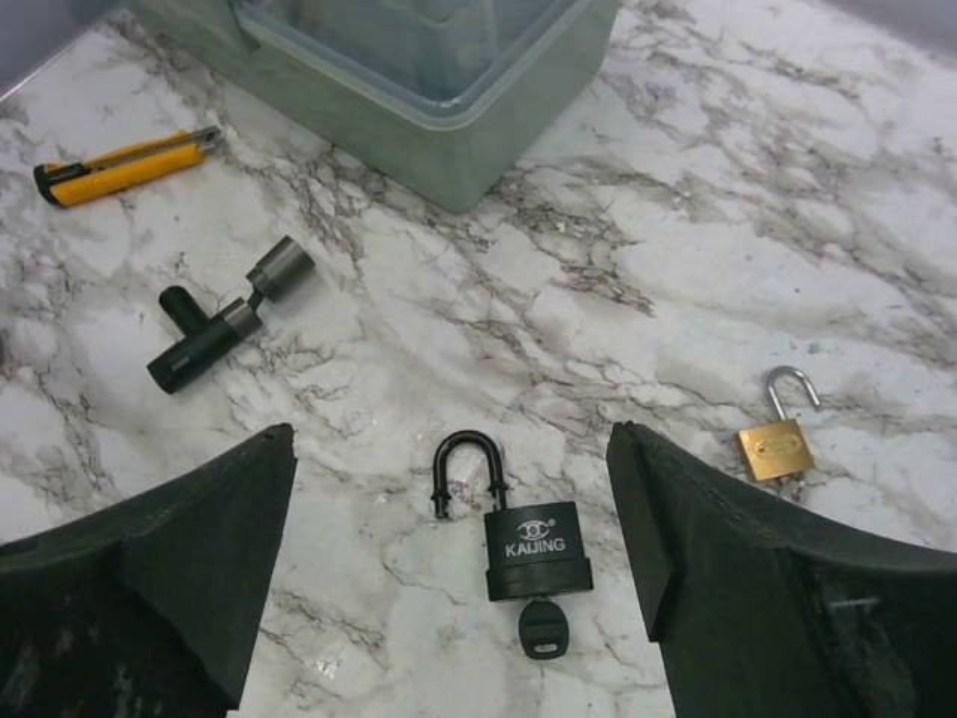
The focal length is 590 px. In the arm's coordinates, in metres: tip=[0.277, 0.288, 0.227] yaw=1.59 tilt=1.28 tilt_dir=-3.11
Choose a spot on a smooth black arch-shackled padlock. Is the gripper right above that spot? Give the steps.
Smooth black arch-shackled padlock: at (533, 542)
Going straight down, the gripper lands at: (491, 537)
Offset right in the picture ≈ 0.023 m
Offset up in the picture ≈ -0.002 m
Picture right, in the arm's axes = (cos(yaw), sin(yaw)) = (cos(1.59), sin(1.59)) = (-0.019, 1.000)
Picture up, in the arm's axes = (-sin(yaw), cos(yaw)) = (-1.000, -0.019)
Move = offset right * picture right + offset up * picture up = 0.023 * (-0.019, 1.000) + (-0.002) * (-1.000, -0.019) = (0.002, 0.023) m
Goal = tip + move = (0.277, 0.288) + (0.002, 0.023) = (0.279, 0.311) m
Distance to move = sqrt(0.002^2 + 0.023^2) = 0.023 m
Lined up (within 0.02 m)? 0.023 >= 0.02, so no
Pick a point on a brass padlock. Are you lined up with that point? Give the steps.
Brass padlock: at (775, 449)
Going straight down, the gripper lands at: (491, 537)
Offset right in the picture ≈ 0.167 m
Offset up in the picture ≈ 0.048 m
Picture right, in the arm's axes = (cos(yaw), sin(yaw)) = (cos(1.59), sin(1.59)) = (-0.019, 1.000)
Picture up, in the arm's axes = (-sin(yaw), cos(yaw)) = (-1.000, -0.019)
Move = offset right * picture right + offset up * picture up = 0.167 * (-0.019, 1.000) + 0.048 * (-1.000, -0.019) = (-0.051, 0.166) m
Goal = tip + move = (0.277, 0.288) + (-0.051, 0.166) = (0.226, 0.454) m
Distance to move = sqrt((-0.051)^2 + 0.166^2) = 0.174 m
Lined up (within 0.02 m)? 0.174 >= 0.02, so no
